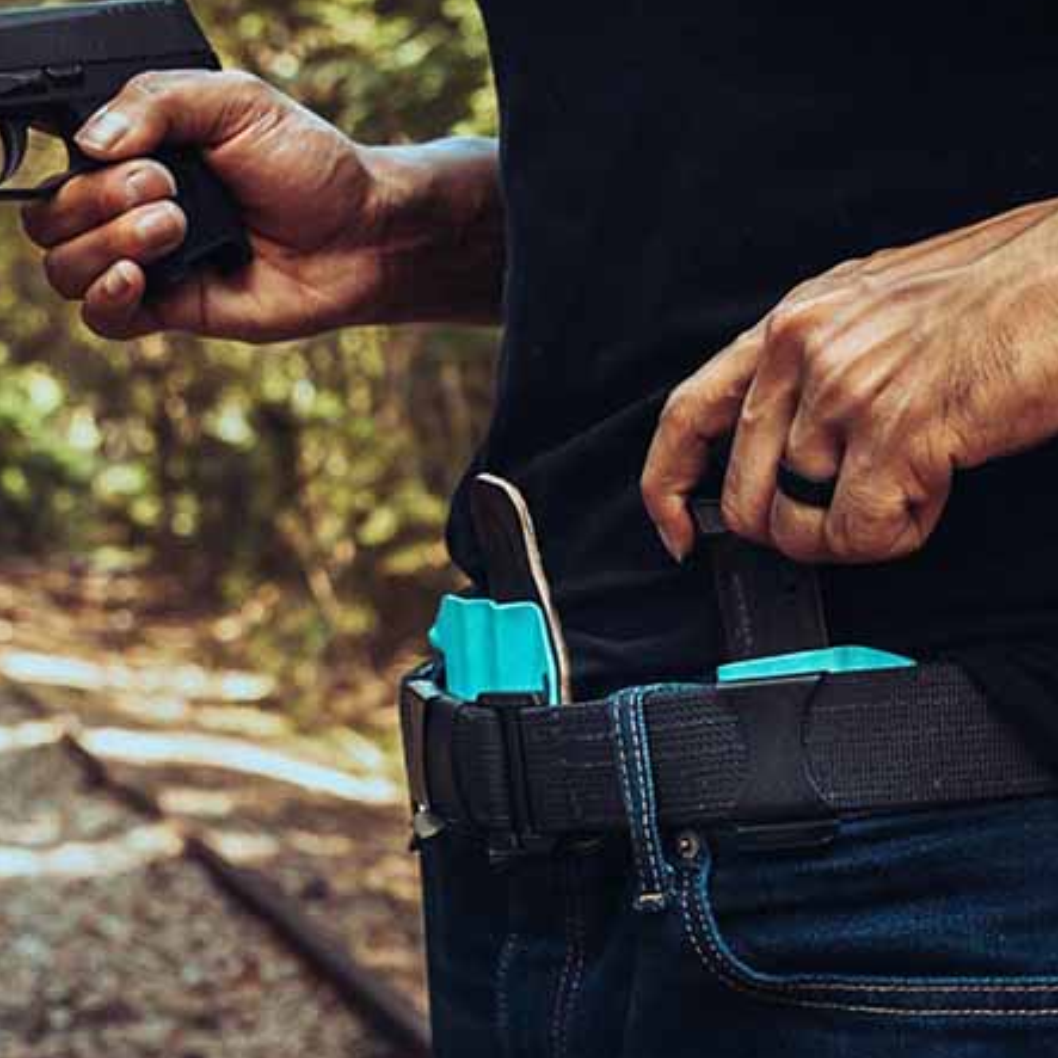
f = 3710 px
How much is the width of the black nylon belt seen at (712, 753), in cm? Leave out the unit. 4.1
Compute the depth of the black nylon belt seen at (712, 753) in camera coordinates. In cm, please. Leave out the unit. 109.0
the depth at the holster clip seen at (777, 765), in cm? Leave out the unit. 108.4
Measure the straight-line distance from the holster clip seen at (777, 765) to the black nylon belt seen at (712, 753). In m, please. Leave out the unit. 0.020
